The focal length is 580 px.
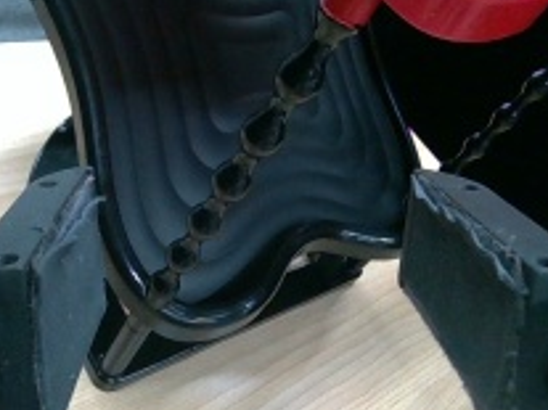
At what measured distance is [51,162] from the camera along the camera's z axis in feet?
1.444

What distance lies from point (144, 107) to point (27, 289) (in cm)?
26.4

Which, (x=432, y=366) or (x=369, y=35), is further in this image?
(x=432, y=366)

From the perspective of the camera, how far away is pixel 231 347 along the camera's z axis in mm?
429

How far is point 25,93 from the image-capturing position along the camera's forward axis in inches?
19.06

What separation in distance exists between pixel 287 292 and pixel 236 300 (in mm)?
154

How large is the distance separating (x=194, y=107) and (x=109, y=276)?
11.9 cm

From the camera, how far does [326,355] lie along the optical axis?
0.469m

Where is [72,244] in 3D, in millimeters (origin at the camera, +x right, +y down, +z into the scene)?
(-32, 6, 89)

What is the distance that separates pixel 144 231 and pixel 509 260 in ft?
0.804

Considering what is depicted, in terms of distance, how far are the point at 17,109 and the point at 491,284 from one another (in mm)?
465

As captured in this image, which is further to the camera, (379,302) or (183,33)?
(379,302)

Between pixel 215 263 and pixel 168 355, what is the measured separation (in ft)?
0.304

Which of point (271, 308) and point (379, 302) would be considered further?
point (379, 302)

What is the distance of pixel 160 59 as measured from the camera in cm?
33.9

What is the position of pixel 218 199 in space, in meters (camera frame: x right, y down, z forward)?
(-0.024, -0.002, 0.237)

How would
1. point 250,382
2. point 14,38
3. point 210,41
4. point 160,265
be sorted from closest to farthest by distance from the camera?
point 160,265 → point 210,41 → point 250,382 → point 14,38

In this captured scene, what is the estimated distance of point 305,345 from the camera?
1.522ft

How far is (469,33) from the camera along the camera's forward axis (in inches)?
6.93

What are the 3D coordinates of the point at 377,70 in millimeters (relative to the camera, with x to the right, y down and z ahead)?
(82, -110, 481)

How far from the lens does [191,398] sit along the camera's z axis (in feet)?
1.277

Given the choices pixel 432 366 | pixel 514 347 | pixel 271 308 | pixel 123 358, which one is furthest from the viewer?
pixel 432 366

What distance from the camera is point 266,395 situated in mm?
419
